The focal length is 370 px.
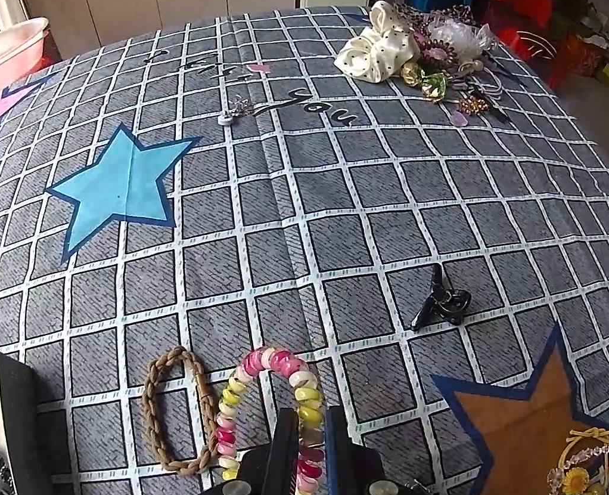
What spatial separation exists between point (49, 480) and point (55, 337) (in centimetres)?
8.9

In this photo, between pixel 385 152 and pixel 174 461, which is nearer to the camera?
pixel 174 461

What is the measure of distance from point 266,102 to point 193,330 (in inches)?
8.08

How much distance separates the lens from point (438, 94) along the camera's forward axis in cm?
31.4

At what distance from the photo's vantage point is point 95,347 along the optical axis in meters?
0.185

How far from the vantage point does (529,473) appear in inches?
5.97

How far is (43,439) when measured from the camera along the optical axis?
153 mm

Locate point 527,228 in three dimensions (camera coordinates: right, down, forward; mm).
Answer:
(169, -22, 246)

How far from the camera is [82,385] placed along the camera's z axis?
6.79 inches

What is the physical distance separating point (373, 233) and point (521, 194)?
0.144m

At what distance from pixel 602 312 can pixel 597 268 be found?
42mm

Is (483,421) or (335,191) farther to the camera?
(335,191)

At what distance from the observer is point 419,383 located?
0.182 metres

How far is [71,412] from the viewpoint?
163 mm

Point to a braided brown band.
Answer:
[174, 410]

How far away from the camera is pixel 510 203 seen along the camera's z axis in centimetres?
25.7

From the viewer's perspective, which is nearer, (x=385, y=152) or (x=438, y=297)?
(x=438, y=297)

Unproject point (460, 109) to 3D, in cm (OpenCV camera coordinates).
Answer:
(14.9, -14.2, 32.1)
